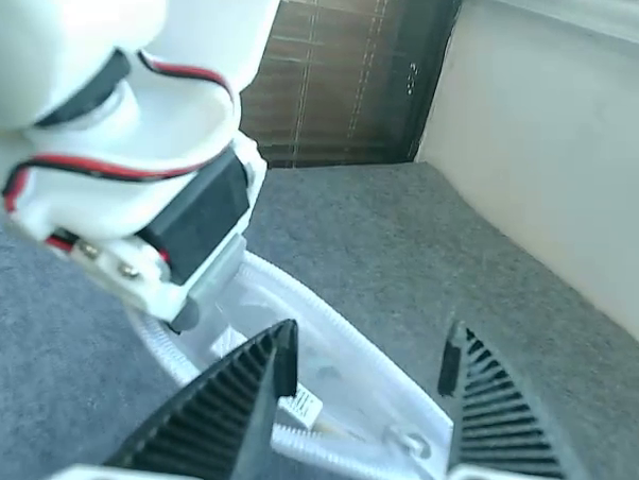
The range from the camera to the surface at (421,26) is 25.1 in.
Measured from the camera, the surface at (469,172) sits behind the surface at (214,370) by 21.4 in.
Judging by eye, the surface at (203,397) is 3.8 in from the camera.
